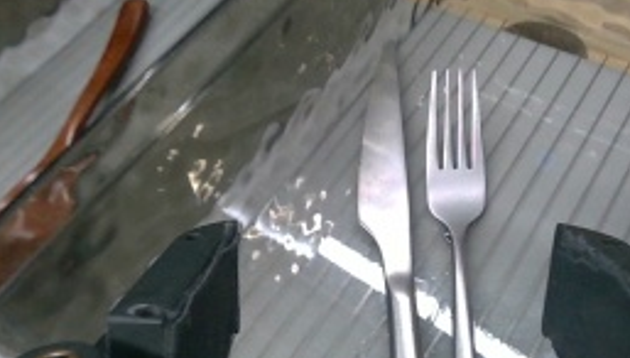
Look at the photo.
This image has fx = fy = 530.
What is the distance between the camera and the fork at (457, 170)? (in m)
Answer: 0.223
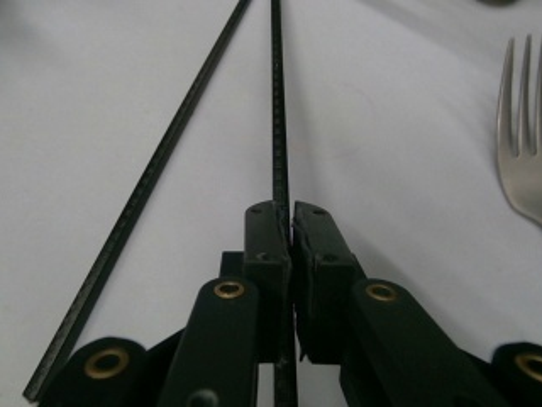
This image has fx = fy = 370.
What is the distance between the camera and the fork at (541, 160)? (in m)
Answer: 0.136
